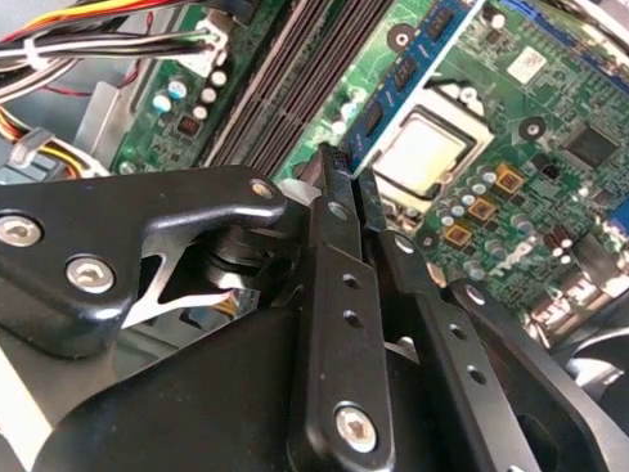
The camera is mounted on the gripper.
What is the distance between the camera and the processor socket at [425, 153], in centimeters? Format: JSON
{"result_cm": 23.3}
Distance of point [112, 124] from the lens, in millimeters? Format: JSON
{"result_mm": 238}
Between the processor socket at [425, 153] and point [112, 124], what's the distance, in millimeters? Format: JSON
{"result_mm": 148}
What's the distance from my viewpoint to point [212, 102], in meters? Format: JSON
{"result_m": 0.216}
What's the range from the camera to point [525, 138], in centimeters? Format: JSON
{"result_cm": 23.5}
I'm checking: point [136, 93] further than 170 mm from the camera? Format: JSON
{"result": true}
